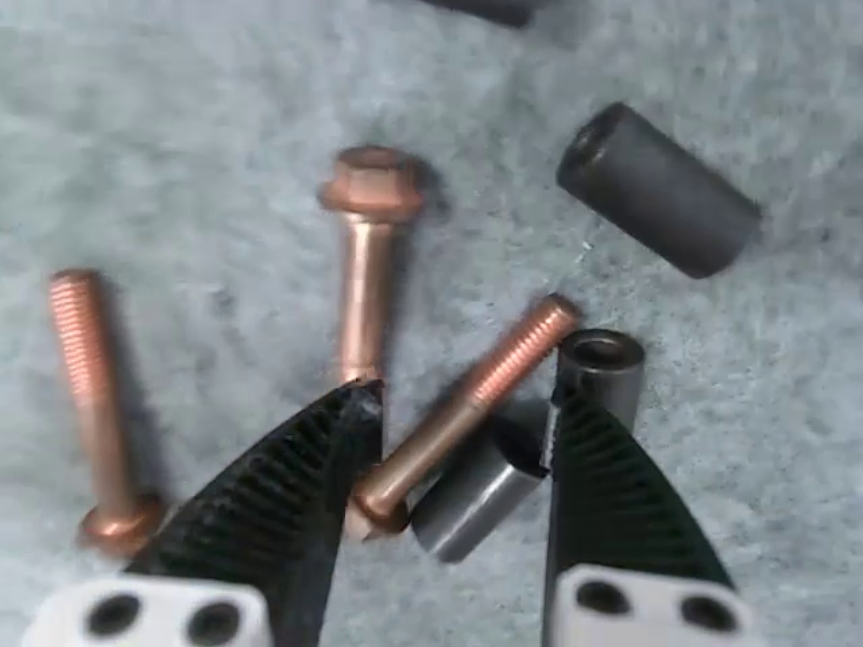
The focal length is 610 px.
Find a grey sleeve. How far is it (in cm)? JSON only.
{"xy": [472, 503], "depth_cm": 14.4}
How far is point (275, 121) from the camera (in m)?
0.12
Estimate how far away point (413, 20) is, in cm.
11.4
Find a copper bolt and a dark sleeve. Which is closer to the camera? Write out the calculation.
Copper bolt: at (465, 396), depth ~ 14.0 cm
Dark sleeve: at (661, 189), depth ~ 10.9 cm
Compare the depths: 10.9 < 14.0
Closer: dark sleeve
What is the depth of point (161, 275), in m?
0.14
